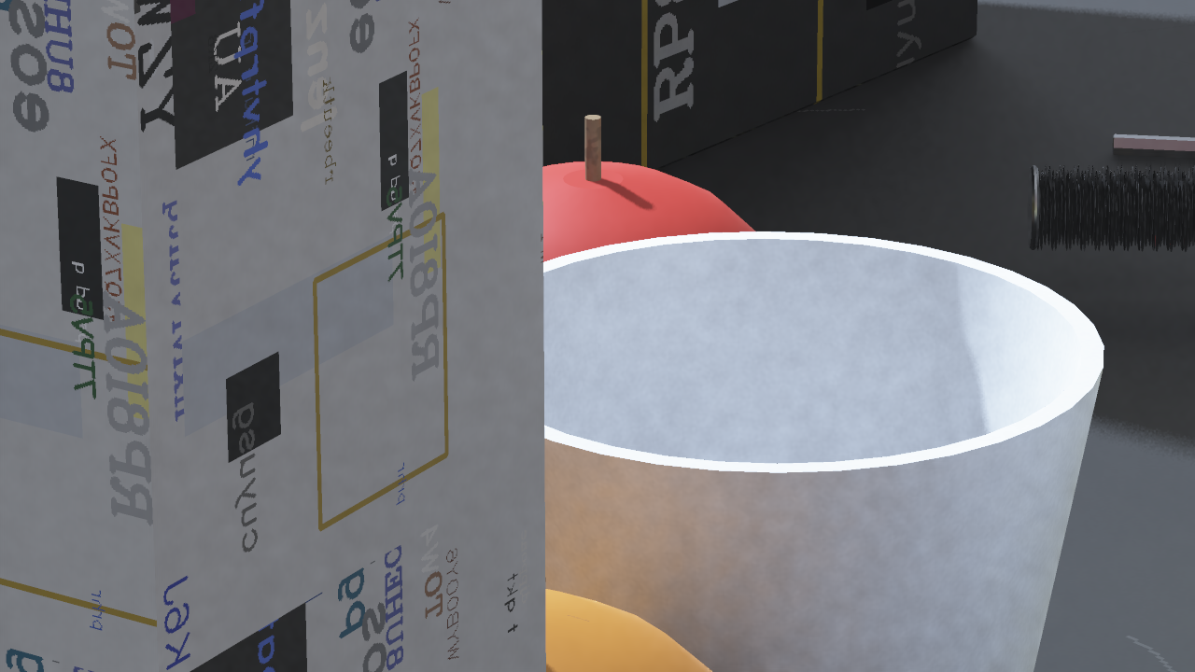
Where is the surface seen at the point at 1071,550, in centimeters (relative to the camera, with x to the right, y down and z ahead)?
(7.5, 3.4, 79.4)

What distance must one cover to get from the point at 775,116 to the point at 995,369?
0.303 meters

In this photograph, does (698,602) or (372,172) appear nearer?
(372,172)

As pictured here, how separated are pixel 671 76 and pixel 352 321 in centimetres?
49.4

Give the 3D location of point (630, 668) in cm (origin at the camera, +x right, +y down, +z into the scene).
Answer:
(0.4, 4.0, 59.5)

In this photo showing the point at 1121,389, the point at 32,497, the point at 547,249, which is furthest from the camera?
the point at 1121,389

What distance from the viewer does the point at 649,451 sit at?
0.709 m

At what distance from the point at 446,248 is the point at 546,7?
0.445m

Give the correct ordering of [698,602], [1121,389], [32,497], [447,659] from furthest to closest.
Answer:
[1121,389] → [698,602] → [447,659] → [32,497]

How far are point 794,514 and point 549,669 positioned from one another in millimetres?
53

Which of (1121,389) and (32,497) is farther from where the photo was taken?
(1121,389)

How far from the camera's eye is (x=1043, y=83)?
1.016 meters

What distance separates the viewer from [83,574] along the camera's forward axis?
456mm

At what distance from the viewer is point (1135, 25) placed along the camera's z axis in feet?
3.452

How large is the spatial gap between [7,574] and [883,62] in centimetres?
57.4

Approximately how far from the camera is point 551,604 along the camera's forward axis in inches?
23.88

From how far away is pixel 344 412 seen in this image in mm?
473

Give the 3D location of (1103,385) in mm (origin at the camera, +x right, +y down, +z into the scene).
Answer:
(87, 8, 860)

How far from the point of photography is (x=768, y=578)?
2.083 feet

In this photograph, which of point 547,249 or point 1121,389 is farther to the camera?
point 1121,389

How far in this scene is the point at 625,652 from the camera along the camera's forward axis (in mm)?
598

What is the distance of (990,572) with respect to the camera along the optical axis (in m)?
0.647

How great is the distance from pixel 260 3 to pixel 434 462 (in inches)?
2.38
